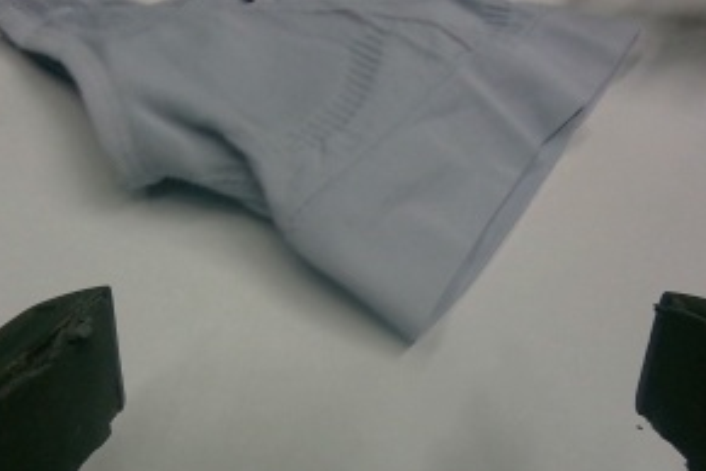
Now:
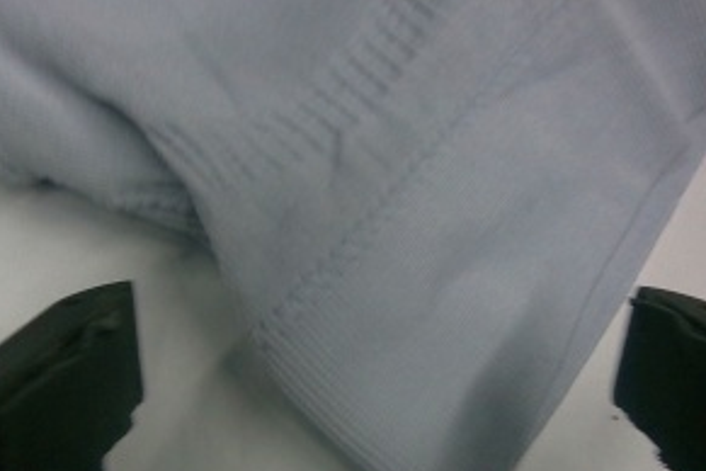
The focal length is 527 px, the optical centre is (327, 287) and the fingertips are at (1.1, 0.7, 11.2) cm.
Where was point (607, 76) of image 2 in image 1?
[479, 117]
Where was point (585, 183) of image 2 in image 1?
[474, 170]
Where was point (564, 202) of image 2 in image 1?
[461, 177]
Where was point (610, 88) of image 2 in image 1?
[482, 123]
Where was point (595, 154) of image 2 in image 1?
[478, 155]
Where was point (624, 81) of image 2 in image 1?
[490, 119]
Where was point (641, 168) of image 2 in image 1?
[512, 164]
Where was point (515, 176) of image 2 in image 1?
[427, 161]
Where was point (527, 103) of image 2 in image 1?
[430, 128]
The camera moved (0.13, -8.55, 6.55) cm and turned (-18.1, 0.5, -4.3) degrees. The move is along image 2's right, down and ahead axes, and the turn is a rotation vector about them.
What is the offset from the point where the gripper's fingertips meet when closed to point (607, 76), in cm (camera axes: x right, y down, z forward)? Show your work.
Same point in image 1: (479, 117)
Lens distortion: small
With the camera's turn undone = (479, 117) rotated by (18.1, -0.5, 4.3) degrees = (521, -80)
Parallax in y = -80 - 76 = -156 px
Pixels from centre = -80 - 287 = -367 px
Depth = (focal length * move down - pixels from centre * move ahead) / parallax = (527 * (-8.55) - (-367) * 6.55) / (-156) = (-4505.85 - (-2403.85)) / (-156) = -2102 / (-156) = 13.5 cm
Right of the camera: about 7.3 cm
Down from the camera: about -5.5 cm
Offset = (right, down, depth) - fingertips = (7.3, -5.5, 13.5) - (1.1, 0.7, 11.2) = (6.2, -6.2, 2.3) cm
Between the fingers? no
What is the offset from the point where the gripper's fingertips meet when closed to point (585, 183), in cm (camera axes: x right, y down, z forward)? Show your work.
Same point in image 1: (474, 170)
Lens distortion: small
With the camera's turn undone = (474, 170) rotated by (18.1, -0.5, 4.3) degrees = (504, -11)
Parallax in y = -11 - 183 = -194 px
Pixels from centre = -11 - 287 = -298 px
Depth = (focal length * move down - pixels from centre * move ahead) / parallax = (527 * (-8.55) - (-298) * 6.55) / (-194) = (-4505.85 - (-1951.9)) / (-194) = -2553.95 / (-194) = 13.2 cm
Right of the camera = (x - centre x) * depth / focal length = (585 - 327) * 13.2 / 527 = 6.5 cm
Down from the camera = (y - centre y) * depth / focal length = (183 - 287) * 13.2 / 527 = -2.6 cm
Offset = (right, down, depth) - fingertips = (6.5, -2.6, 13.2) - (1.1, 0.7, 11.2) = (5.4, -3.3, 2.0) cm
Between the fingers? no
